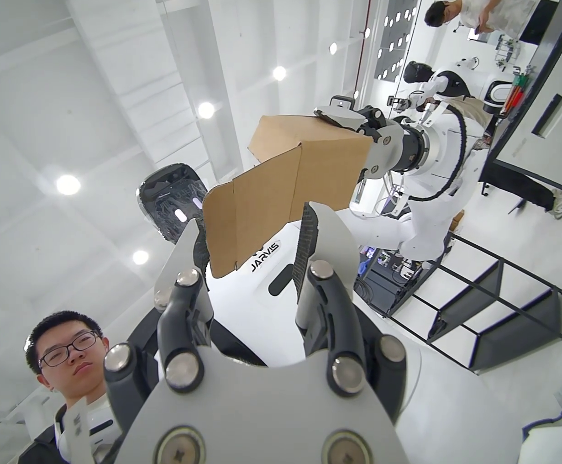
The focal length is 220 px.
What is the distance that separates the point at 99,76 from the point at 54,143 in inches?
39.69

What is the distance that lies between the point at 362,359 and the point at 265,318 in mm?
322

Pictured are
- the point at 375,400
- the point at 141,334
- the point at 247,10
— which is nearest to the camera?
the point at 375,400

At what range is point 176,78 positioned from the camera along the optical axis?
3.17 metres

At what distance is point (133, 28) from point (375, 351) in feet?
13.08

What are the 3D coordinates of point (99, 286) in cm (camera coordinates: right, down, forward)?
(-334.0, 101.8, 385.6)

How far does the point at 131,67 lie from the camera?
8.777ft

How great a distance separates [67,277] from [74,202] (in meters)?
1.32

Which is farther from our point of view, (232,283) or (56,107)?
(56,107)

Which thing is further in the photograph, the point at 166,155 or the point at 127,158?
the point at 166,155

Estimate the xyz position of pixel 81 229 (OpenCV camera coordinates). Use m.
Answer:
(-3.067, -0.018, 3.176)

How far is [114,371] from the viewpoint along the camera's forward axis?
0.06 m

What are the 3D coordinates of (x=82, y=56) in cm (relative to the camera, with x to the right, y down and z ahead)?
(-234.5, -206.9, 225.6)

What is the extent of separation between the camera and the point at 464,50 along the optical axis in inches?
177.39

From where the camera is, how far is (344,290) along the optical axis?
8.3 cm

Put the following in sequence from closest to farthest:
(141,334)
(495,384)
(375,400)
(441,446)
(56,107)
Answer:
(375,400) < (141,334) < (441,446) < (495,384) < (56,107)

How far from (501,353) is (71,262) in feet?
16.85

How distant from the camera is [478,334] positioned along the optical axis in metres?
1.66

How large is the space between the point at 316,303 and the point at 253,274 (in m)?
0.31

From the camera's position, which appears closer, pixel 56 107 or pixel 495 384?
pixel 495 384

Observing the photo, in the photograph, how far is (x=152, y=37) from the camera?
104.22 inches

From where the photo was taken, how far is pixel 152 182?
1.563 feet

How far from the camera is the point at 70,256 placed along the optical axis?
127.09 inches
